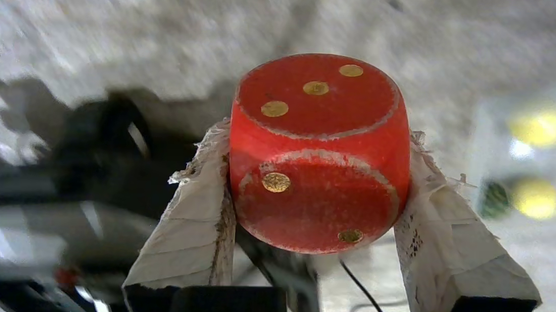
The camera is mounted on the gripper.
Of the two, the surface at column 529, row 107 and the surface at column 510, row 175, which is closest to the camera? the surface at column 529, row 107
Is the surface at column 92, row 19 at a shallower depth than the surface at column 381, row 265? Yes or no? yes
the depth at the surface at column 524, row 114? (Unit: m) 0.451m
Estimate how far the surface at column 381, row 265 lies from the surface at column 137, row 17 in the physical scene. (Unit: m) 0.715m
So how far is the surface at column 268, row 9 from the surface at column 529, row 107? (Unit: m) 0.415m
